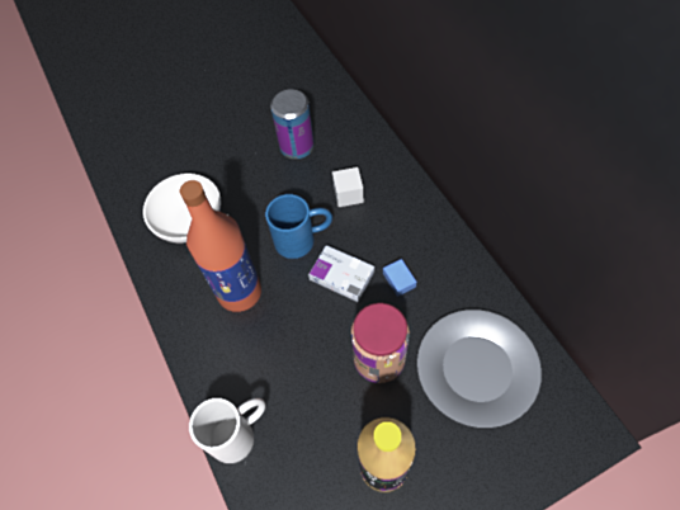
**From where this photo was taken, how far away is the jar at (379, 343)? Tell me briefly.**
Close to 79.7 centimetres.

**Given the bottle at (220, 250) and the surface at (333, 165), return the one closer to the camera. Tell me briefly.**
That's the bottle at (220, 250).

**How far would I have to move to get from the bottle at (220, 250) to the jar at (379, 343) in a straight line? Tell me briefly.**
That's roughly 25.1 centimetres.

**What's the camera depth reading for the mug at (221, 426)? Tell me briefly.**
It's about 88.5 centimetres away.

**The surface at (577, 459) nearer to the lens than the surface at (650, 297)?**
Yep.

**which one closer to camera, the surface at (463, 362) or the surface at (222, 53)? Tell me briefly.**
Closer: the surface at (463, 362)

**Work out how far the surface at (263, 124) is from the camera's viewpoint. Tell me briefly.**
About 116.0 centimetres.

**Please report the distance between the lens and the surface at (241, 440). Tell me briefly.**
81.0 centimetres from the camera.

